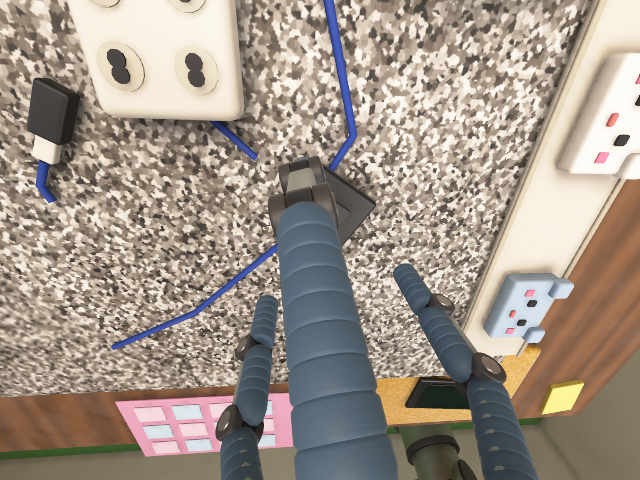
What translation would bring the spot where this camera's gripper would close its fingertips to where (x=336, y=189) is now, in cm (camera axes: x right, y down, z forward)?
(0.9, -5.6, 5.5)

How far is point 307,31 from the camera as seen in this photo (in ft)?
0.617

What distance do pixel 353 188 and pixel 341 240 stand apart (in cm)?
5.1

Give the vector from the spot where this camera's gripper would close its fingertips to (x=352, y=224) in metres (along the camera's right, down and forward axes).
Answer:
(0.025, -0.027, 0.073)

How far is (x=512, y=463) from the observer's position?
0.086m

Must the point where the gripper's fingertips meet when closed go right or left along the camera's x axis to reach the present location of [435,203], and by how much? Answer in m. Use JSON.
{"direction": "right", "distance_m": 0.106}

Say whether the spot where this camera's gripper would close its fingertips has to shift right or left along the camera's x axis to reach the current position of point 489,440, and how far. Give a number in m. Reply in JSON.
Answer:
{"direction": "right", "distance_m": 0.054}

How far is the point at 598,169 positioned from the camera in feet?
0.749

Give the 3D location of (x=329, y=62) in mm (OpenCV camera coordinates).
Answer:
(7, -130, 198)

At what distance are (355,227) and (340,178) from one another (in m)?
0.048

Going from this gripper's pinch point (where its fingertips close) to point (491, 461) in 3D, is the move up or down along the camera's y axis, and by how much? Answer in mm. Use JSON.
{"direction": "down", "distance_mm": 60}

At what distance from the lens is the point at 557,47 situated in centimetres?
20.4

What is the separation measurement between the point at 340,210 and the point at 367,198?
2.6cm

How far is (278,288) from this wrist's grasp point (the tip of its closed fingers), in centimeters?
13.6

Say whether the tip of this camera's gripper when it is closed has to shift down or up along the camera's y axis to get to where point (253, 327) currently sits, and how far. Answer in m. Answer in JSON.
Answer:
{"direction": "down", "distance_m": 0.042}

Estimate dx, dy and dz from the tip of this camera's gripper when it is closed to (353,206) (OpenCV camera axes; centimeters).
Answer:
(2.5, -4.3, 6.4)

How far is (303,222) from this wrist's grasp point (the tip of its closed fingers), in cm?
11.3

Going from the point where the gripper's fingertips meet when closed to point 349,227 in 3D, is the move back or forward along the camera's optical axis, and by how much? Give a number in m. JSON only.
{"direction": "forward", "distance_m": 0.074}

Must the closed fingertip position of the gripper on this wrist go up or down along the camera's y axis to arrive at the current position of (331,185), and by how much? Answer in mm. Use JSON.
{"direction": "up", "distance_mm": 59}

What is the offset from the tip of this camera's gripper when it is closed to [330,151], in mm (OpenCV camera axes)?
(4, -88, 53)
